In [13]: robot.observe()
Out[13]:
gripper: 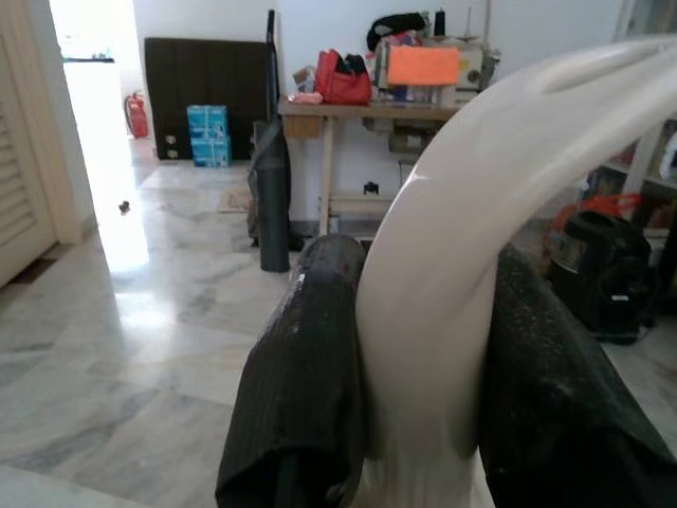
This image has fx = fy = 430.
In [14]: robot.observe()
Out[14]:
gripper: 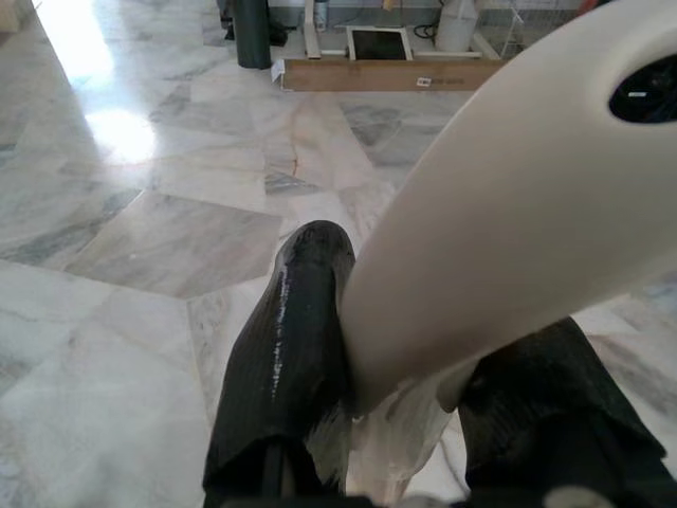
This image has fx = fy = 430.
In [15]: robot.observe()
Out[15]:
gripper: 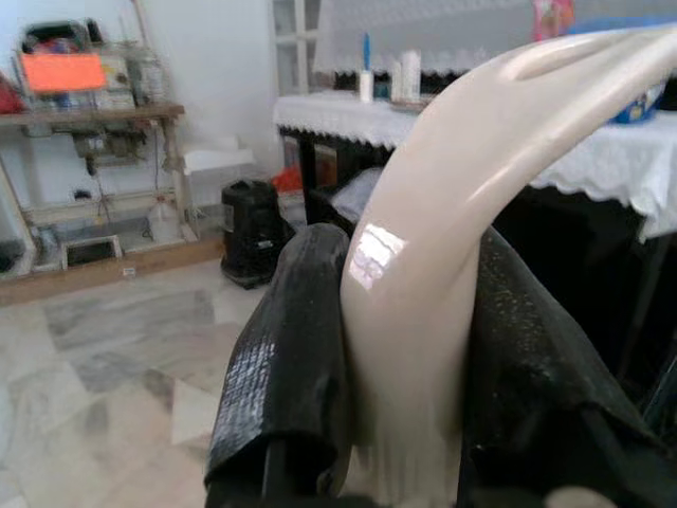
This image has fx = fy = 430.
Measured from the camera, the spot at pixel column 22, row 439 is 1060 mm away.
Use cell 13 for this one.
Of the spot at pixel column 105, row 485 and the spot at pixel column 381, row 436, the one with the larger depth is the spot at pixel column 105, row 485.
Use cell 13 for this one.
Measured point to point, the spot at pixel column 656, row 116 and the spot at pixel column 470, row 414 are 53 mm apart.
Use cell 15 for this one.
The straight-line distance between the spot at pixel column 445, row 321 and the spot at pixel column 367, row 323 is 11 mm.
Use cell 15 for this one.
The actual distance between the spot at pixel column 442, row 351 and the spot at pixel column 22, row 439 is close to 1357 mm.
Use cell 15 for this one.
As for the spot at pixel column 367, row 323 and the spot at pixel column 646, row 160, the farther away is the spot at pixel column 646, row 160.
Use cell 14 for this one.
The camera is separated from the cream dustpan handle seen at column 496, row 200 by 81 mm.
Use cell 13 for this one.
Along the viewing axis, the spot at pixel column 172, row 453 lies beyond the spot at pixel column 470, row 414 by 918 mm.
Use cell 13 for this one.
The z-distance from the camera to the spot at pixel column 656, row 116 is 64 mm.
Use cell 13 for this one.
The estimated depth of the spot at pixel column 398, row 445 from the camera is 68 mm.
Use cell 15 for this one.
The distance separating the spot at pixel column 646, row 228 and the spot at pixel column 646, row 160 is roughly 107 mm.
